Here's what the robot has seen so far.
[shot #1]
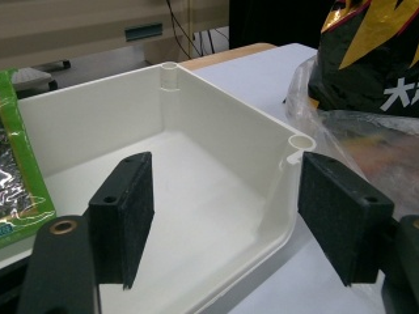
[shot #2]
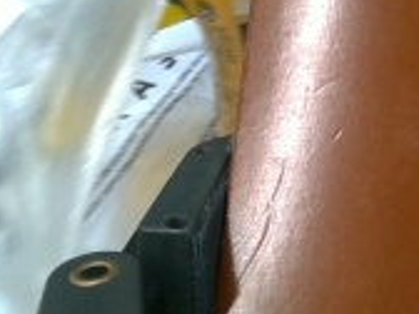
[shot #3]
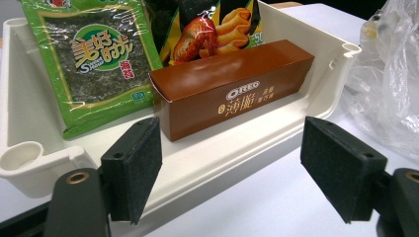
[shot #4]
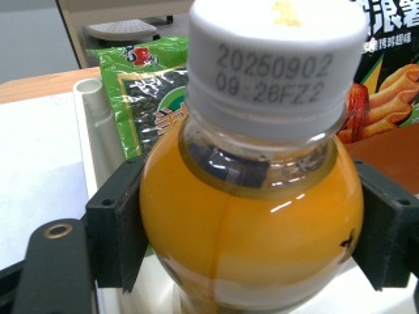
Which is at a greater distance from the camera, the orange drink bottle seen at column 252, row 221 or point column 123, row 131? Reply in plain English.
Of the two, the orange drink bottle seen at column 252, row 221 and point column 123, row 131, the farther is point column 123, row 131.

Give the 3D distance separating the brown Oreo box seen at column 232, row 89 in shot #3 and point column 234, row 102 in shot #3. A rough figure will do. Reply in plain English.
As the crow flies, the brown Oreo box seen at column 232, row 89 in shot #3 to point column 234, row 102 in shot #3 is 19 mm.

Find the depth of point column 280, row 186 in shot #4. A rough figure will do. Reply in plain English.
Point column 280, row 186 in shot #4 sits 58 mm from the camera.

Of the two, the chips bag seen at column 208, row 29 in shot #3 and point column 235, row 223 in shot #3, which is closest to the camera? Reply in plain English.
In the depth comparison of the chips bag seen at column 208, row 29 in shot #3 and point column 235, row 223 in shot #3, the closer one is point column 235, row 223 in shot #3.

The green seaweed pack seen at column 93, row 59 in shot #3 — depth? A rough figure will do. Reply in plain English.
From the lens, the green seaweed pack seen at column 93, row 59 in shot #3 is about 211 mm away.

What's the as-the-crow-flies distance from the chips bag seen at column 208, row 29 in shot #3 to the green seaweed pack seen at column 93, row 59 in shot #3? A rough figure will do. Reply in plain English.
The 3D distance between the chips bag seen at column 208, row 29 in shot #3 and the green seaweed pack seen at column 93, row 59 in shot #3 comes to 118 mm.

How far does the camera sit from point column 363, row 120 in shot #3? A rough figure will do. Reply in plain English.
The range from the camera to point column 363, row 120 in shot #3 is 249 mm.

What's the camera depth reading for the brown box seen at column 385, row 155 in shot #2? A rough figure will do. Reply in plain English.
The brown box seen at column 385, row 155 in shot #2 appears at a camera distance of 85 mm.

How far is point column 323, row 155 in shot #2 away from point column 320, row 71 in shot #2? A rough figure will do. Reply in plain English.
The vector from point column 323, row 155 in shot #2 to point column 320, row 71 in shot #2 has a length of 17 mm.

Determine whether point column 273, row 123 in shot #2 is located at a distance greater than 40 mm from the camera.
yes

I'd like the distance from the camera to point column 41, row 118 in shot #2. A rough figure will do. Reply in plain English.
From where the picture was taken, point column 41, row 118 in shot #2 is about 185 mm away.

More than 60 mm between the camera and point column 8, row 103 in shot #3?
yes

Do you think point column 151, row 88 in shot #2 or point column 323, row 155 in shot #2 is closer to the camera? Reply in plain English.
When point column 151, row 88 in shot #2 and point column 323, row 155 in shot #2 are compared by distance to the camera, the closer is point column 323, row 155 in shot #2.

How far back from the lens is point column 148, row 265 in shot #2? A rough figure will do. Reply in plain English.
Seen from the camera, point column 148, row 265 in shot #2 lies at a depth of 77 mm.

